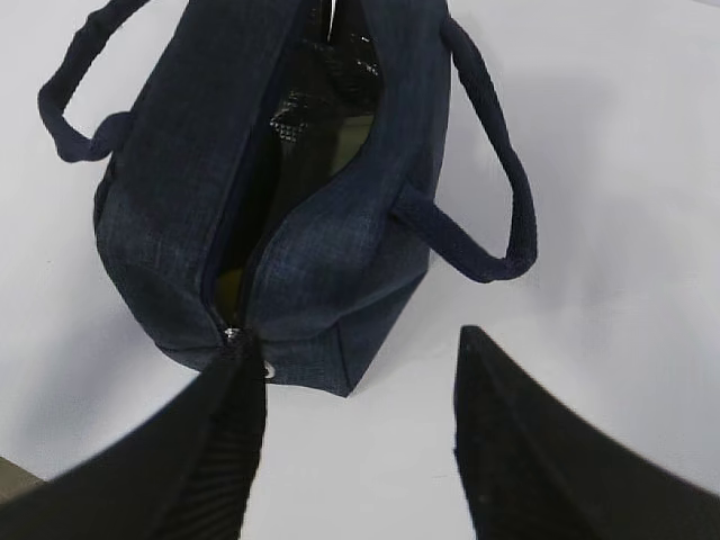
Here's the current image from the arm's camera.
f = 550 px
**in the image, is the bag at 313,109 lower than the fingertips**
no

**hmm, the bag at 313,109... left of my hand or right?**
left

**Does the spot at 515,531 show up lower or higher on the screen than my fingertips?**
lower

